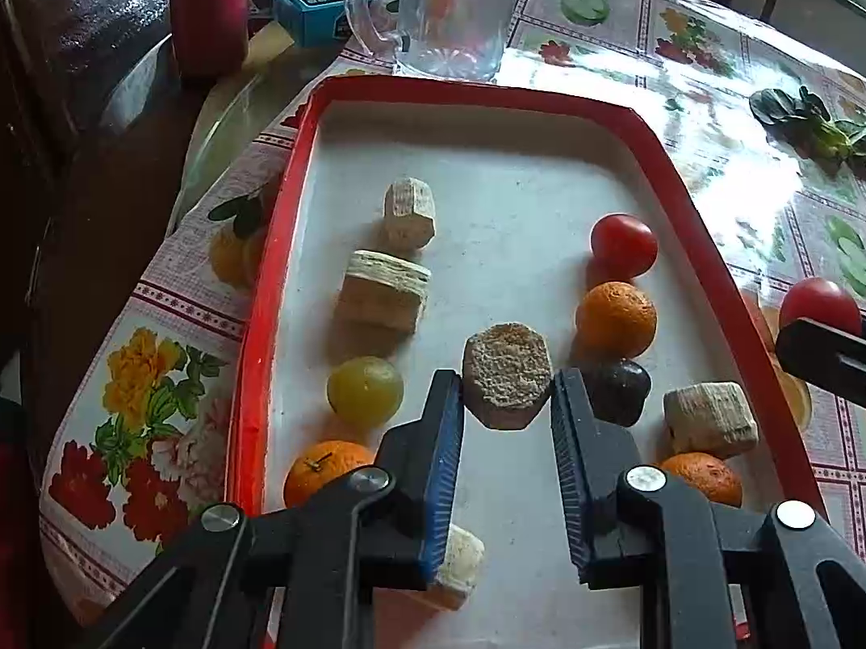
Q: Would panning the wrist camera slightly left bring the tomato at (625,245) nearer the image centre?
A: No.
Q: Would the tomato at (625,245) be on the right or left hand side of a person looking over the camera's shoulder?
A: Right.
